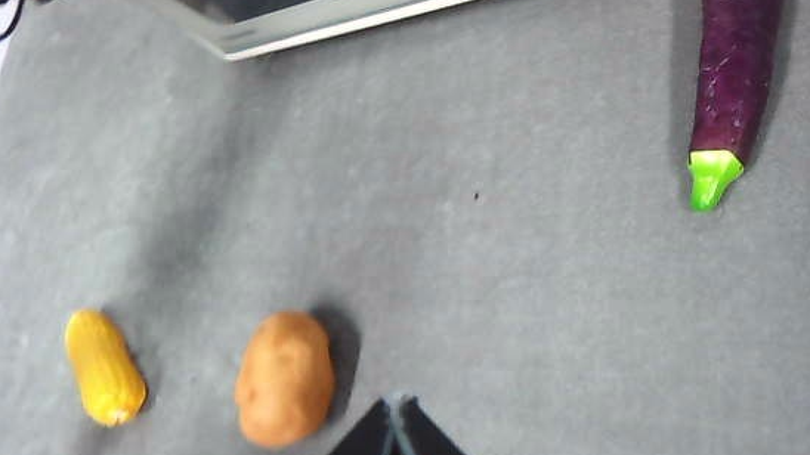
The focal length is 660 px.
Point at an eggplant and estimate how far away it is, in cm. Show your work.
Position in the image: (732, 53)
Opposite edges: (699, 69), (771, 74)
Apparent size = √((771 − 699)² + (74 − 69)²) = 72 px
Physical size ≈ 3.7 cm
Depth = focal length × physical size ÷ apparent size = 660 × 3.7 ÷ 72 = 33.9 cm
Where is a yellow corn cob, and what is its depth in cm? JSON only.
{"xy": [105, 365], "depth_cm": 55.8}
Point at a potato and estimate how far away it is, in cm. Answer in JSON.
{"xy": [283, 378], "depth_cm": 42.7}
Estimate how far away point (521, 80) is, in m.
0.455
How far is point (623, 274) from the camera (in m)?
0.380
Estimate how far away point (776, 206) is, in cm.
34.7
